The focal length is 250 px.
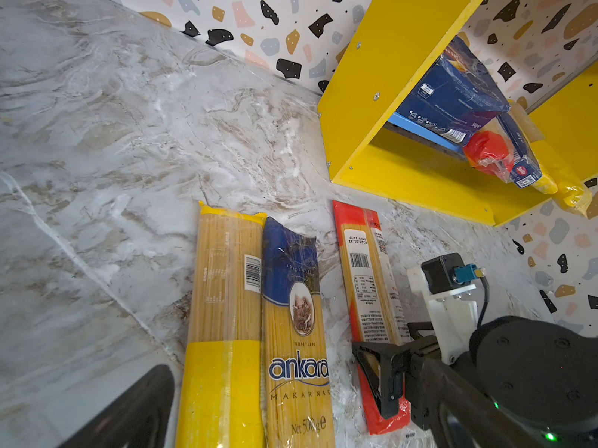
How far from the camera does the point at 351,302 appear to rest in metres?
0.333

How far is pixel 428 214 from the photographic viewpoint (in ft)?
1.772

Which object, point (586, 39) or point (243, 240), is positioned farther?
point (586, 39)

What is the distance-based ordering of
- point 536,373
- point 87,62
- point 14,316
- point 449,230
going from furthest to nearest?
point 449,230
point 87,62
point 14,316
point 536,373

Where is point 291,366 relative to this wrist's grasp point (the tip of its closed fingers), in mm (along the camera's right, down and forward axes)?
(-7, 73, 145)

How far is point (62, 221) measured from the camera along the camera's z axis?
0.811 ft

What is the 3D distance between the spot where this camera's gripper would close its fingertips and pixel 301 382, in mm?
170

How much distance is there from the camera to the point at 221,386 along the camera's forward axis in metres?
0.212

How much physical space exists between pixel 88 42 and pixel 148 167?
0.212 metres

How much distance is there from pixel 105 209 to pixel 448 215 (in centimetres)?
62.5

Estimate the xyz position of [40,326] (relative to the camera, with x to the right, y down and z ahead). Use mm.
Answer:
(-211, 79, 204)

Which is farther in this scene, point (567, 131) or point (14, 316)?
point (567, 131)

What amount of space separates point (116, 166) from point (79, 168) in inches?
1.30

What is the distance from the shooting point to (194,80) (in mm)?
424

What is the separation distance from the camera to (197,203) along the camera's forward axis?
0.319 metres

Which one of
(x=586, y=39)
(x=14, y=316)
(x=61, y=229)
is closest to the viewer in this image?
(x=14, y=316)

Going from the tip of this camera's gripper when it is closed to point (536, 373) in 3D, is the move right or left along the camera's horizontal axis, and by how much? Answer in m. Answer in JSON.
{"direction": "right", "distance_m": 0.132}

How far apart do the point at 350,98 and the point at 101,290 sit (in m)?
0.420

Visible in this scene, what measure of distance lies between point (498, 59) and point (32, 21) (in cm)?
85.8

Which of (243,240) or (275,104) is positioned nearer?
(243,240)

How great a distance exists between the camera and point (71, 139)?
290 mm

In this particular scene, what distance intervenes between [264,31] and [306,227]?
1.286ft

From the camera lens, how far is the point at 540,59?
0.609 metres

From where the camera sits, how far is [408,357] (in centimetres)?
23.9

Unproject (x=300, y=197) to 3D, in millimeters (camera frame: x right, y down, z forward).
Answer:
(3, -37, 402)

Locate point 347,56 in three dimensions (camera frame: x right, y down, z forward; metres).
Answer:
(0.087, -0.279, 0.465)

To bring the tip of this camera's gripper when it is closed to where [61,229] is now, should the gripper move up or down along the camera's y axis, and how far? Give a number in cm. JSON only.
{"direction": "up", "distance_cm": 5.1}
